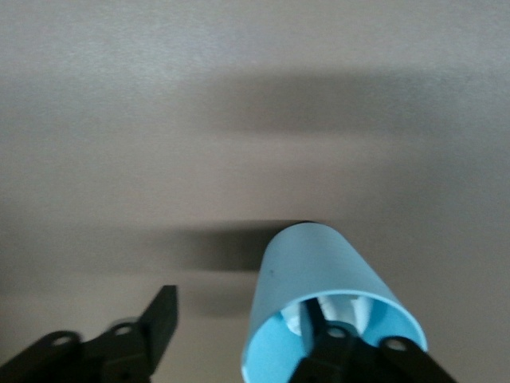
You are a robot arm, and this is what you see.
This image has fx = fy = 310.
[request] how far to the cup near <319, 263> from gripper tips in each direction
Reply in plain English.
[reply] About 1.5 in to the right, 1.3 in up and 0.9 in back.
